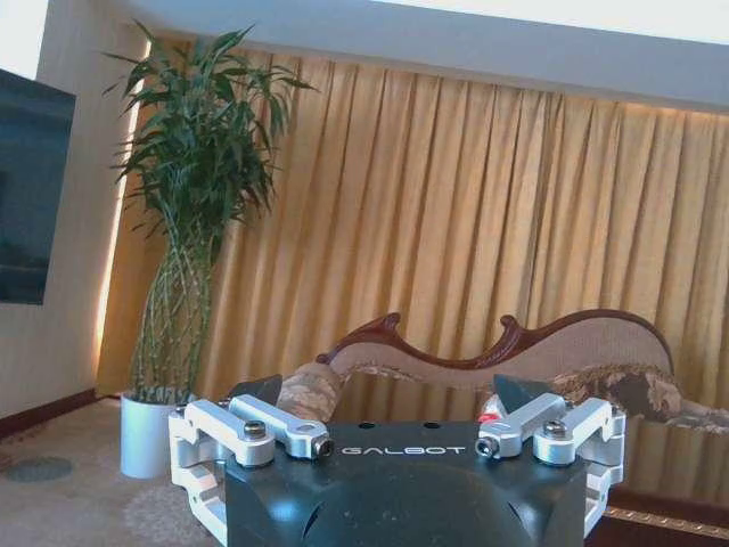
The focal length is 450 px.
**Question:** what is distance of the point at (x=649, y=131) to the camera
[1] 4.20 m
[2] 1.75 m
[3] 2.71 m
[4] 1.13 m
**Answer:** 3

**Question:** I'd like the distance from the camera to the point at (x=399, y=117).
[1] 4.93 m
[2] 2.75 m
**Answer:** 2

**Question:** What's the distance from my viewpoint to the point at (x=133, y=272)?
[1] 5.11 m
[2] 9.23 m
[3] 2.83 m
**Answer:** 3

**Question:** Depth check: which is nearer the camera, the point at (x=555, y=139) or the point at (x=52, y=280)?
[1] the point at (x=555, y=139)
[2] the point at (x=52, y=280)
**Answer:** 2

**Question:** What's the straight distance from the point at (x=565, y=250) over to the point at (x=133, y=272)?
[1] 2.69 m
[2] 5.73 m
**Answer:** 1

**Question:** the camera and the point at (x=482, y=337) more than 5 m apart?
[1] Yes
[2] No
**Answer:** 2

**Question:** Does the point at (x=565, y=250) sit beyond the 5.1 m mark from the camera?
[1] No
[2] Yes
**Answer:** 1

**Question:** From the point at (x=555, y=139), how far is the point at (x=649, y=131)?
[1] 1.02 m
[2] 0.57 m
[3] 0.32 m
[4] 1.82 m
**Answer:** 2

